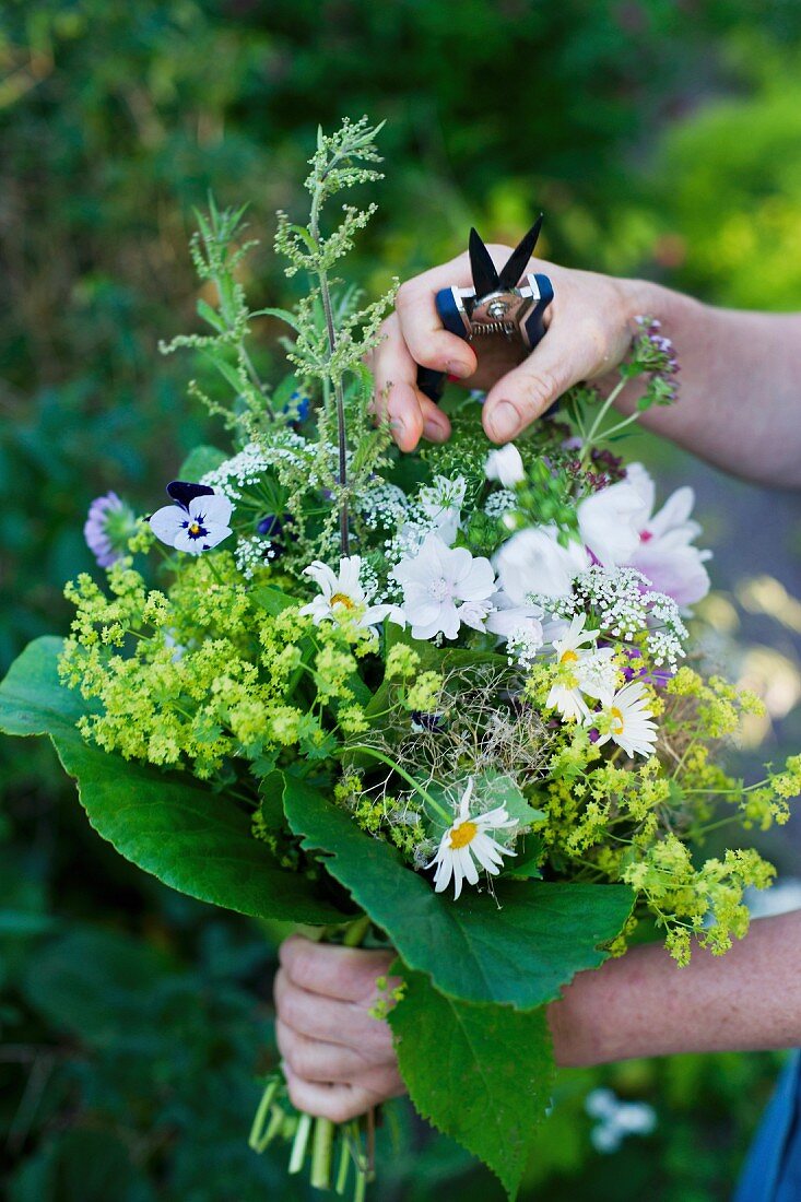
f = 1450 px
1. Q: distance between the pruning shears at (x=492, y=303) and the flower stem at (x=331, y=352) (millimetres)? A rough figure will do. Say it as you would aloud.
One hundred one millimetres
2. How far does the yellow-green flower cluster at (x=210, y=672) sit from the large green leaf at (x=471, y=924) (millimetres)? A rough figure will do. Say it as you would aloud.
One hundred forty-six millimetres
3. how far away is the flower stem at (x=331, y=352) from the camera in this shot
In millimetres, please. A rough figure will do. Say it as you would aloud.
Five hundred eighty-four millimetres
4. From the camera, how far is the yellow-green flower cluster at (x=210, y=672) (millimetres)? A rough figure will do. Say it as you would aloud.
Five hundred ninety millimetres
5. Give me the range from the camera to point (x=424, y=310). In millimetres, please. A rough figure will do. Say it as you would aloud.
Six hundred fifty-seven millimetres
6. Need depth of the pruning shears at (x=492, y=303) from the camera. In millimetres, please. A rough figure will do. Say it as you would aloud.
Six hundred fifty millimetres
